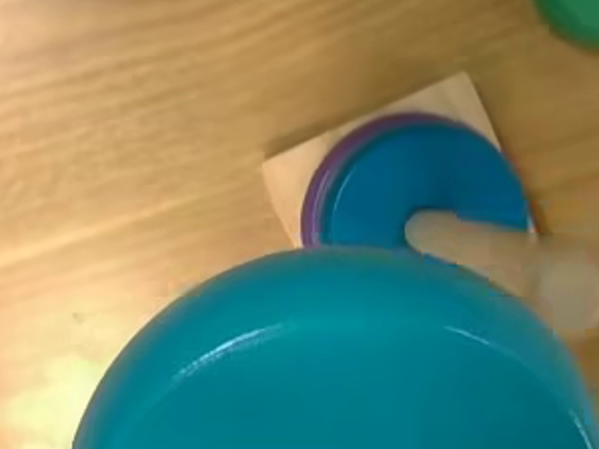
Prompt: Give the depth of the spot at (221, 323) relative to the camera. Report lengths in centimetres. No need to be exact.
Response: Roughly 8 centimetres.

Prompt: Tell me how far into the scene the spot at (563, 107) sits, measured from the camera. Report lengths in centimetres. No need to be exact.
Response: Somewhere near 30 centimetres.

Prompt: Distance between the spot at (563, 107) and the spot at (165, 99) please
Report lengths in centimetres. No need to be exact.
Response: Looks like 15 centimetres.

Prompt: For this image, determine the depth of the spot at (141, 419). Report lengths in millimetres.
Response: Maybe 77 millimetres.

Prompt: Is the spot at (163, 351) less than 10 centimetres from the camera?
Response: Yes.

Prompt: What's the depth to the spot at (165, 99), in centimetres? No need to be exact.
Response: 30 centimetres from the camera.

